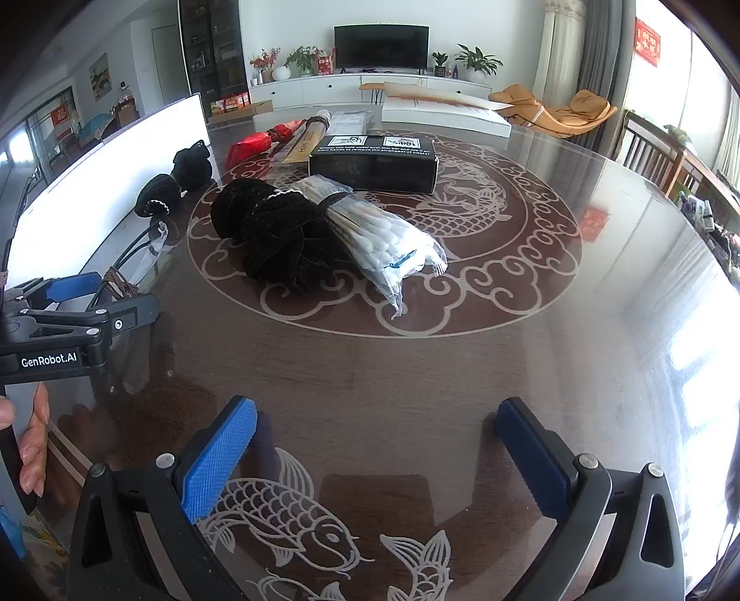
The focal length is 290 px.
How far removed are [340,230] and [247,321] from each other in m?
0.070

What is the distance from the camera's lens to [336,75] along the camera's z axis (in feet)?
6.401

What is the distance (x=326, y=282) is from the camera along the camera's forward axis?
0.521ft

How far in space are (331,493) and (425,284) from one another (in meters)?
0.117

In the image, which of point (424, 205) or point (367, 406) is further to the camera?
point (424, 205)

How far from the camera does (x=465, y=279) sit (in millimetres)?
161

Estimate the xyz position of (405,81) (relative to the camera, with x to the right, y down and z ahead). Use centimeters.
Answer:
(28.1, -216.4, 193.7)

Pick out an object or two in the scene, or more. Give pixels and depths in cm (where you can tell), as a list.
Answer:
- glasses (154,247)
- black pouch (273,236): 13.3 cm

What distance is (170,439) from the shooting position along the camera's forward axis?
10.2cm

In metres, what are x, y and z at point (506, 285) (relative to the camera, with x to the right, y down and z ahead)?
(0.080, -0.019, 0.159)

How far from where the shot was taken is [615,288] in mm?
161

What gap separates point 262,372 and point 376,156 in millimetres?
176

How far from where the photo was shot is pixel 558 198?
0.236 meters

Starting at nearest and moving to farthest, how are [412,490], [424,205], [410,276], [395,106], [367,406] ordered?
[412,490], [367,406], [410,276], [424,205], [395,106]

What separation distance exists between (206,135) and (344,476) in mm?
518

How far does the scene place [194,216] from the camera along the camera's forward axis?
21.2 centimetres

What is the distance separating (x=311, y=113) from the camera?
1.365 feet

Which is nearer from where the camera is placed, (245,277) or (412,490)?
(412,490)
